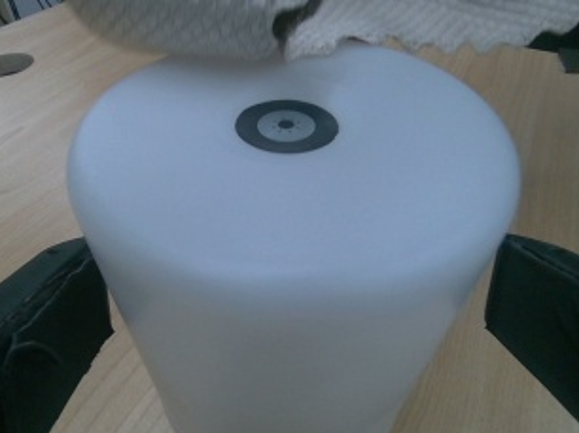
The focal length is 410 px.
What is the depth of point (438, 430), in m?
0.151
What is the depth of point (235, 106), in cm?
7.2
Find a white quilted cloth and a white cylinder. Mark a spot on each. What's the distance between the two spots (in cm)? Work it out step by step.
White quilted cloth: at (199, 36), depth ≈ 8.6 cm
White cylinder: at (292, 259), depth ≈ 5.0 cm
Difference in the image plane ≈ 4.7 cm
Depth difference = 8.6 - 5.0 = 3.6 cm
Straight-line distance = √(difference in the image plane² + depth difference²) = √(4.7² + 3.6²) = 5.9 cm
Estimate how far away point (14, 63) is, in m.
0.374
